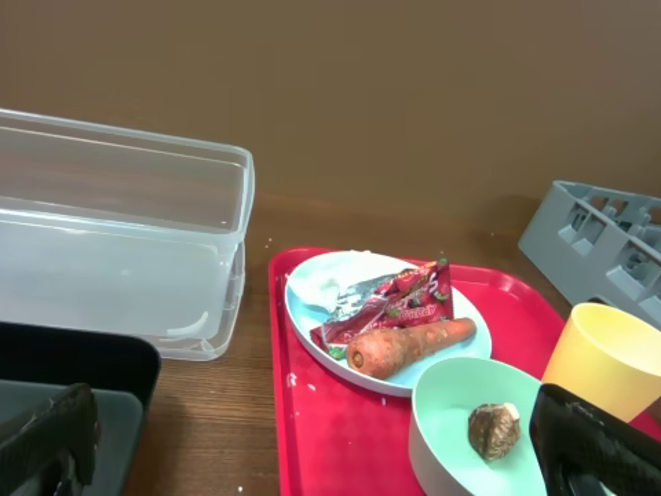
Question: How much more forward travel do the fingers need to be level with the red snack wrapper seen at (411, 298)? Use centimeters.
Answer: 24.8 centimeters

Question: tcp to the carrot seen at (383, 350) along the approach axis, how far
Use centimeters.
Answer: 18.3 centimeters

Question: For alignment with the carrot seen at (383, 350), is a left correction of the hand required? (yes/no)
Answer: no

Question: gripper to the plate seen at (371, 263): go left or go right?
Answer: right

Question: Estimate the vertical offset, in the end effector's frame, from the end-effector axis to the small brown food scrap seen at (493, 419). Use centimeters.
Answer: down 15.5 centimeters

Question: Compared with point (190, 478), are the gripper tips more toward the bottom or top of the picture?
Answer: top

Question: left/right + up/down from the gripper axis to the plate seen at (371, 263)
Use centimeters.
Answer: right 5.1 centimeters, down 13.8 centimeters

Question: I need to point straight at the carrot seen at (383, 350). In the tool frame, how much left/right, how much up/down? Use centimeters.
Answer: right 4.6 centimeters, down 13.2 centimeters

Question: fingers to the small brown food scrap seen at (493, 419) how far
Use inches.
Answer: 9.4 inches

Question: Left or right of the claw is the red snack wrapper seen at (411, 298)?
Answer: right

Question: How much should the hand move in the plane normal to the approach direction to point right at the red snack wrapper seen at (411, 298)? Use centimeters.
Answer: right 7.6 centimeters, down 12.9 centimeters

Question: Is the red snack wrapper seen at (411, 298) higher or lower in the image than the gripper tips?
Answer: higher

